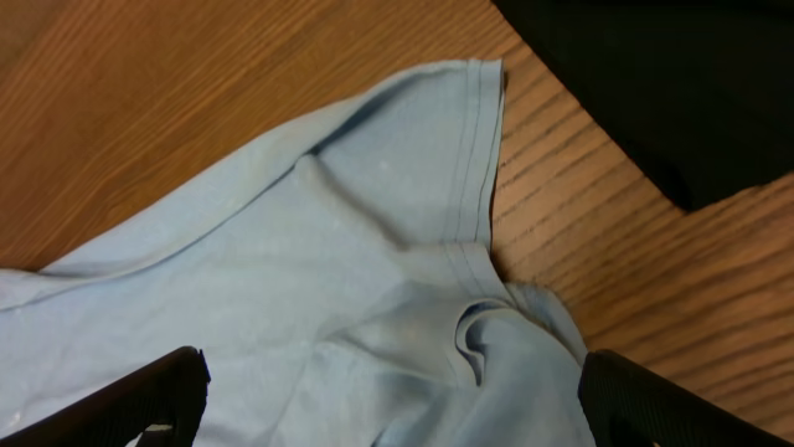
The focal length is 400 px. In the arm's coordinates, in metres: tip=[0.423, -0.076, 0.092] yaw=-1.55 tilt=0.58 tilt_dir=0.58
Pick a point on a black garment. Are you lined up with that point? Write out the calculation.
Black garment: at (676, 72)
Spot straight below the gripper: (458, 311)
Error right in the image: about 0.087 m
Error up in the image: about 0.101 m
Image right, in the arm's axes = (cos(yaw), sin(yaw)) = (cos(-1.55), sin(-1.55)) = (0.021, -1.000)
Image up, in the arm's axes = (-sin(yaw), cos(yaw)) = (1.000, 0.021)
Move = error right * image right + error up * image up = 0.087 * (0.021, -1.000) + 0.101 * (1.000, 0.021) = (0.103, -0.085) m
New position = tip + move = (0.423, -0.076) + (0.103, -0.085) = (0.526, -0.161) m
Distance to move = sqrt(0.103^2 + (-0.085)^2) = 0.134 m
Lined up (within 0.02 m)? 0.134 >= 0.02, so no
